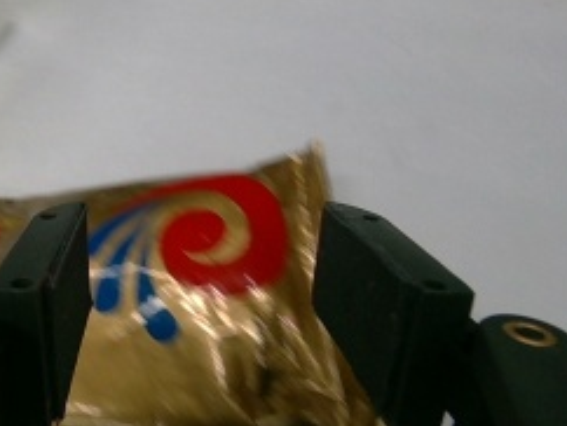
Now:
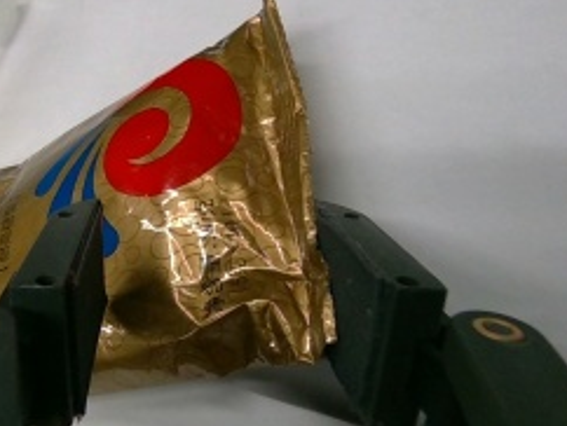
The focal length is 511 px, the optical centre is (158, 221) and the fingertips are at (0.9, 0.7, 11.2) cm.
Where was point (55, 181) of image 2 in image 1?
[100, 245]
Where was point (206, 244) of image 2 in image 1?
[259, 352]
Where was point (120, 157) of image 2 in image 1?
[176, 248]
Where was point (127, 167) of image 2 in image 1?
[185, 260]
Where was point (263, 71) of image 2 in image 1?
[304, 208]
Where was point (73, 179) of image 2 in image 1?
[123, 250]
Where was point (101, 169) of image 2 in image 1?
[157, 254]
